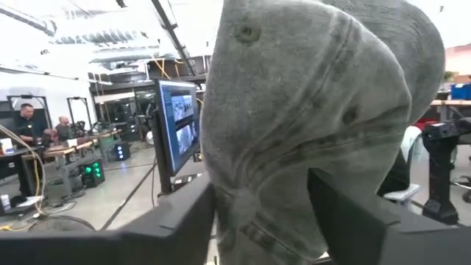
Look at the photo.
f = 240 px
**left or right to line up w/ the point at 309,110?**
right

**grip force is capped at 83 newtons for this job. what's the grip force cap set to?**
the grip force is capped at 83 newtons.

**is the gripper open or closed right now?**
it looks open

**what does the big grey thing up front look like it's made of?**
soft fabric

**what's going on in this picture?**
a grey piece of cloth hangs close to the camera in front of dark gripper fingers, with a monitor, workbenches and a couple of people in a bright workshop behind it.

